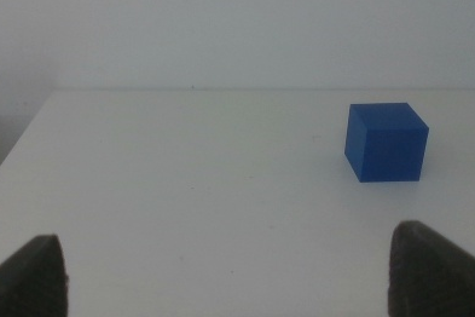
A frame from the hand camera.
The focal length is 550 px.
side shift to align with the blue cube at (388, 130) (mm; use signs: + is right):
+136
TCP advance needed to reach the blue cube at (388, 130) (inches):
12
